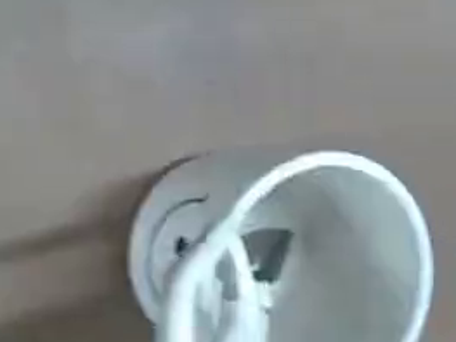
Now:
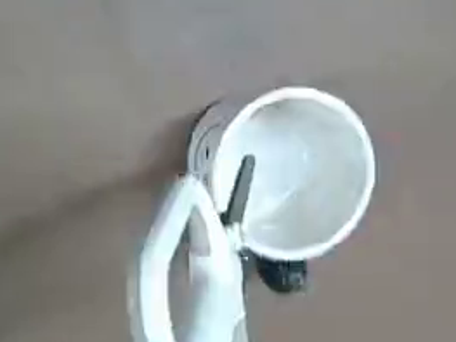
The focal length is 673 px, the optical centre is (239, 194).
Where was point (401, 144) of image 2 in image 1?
hidden
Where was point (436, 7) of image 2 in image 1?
out of view
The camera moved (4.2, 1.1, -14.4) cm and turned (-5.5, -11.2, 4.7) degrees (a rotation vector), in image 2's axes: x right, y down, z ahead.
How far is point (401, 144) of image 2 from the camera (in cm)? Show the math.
Match in image 1: hidden, so can't triangulate
Estimated depth ≈ 48.1 cm
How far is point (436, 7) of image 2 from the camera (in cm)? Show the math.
Match in image 1: out of view, so can't triangulate
Estimated depth ≈ 47.0 cm
